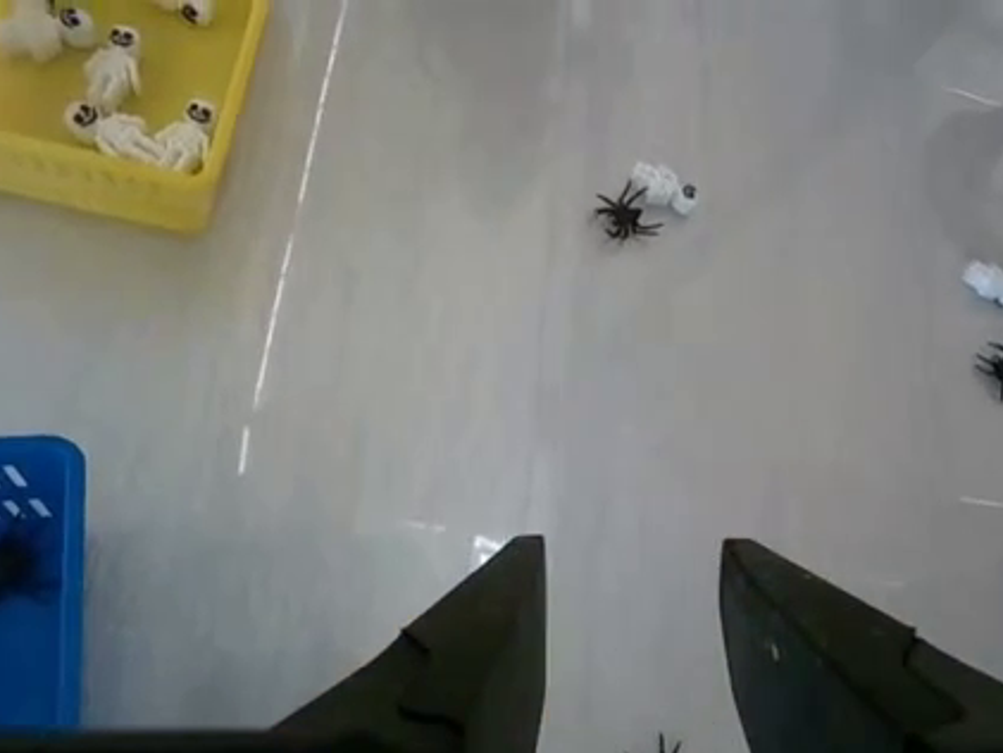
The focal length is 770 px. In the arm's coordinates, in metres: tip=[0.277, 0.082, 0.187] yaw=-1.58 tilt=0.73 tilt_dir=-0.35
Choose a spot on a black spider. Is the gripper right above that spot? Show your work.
Black spider: pixel (3, 565)
Where the gripper would land: (448, 652)
Gap right in the image: about -0.145 m
Gap up in the image: about 0.024 m
Image right, in the arm's axes = (cos(yaw), sin(yaw)) = (cos(-1.58), sin(-1.58)) = (-0.009, -1.000)
Image up, in the arm's axes = (-sin(yaw), cos(yaw)) = (1.000, -0.009)
Move = gap right * image right + gap up * image up = -0.145 * (-0.009, -1.000) + 0.024 * (1.000, -0.009) = (0.025, 0.145) m
Goal = tip + move = (0.277, 0.082) + (0.025, 0.145) = (0.302, 0.227) m
Length of the move = sqrt(0.025^2 + 0.145^2) = 0.147 m
Lined up (within 0.02 m)? 0.147 >= 0.02, so no
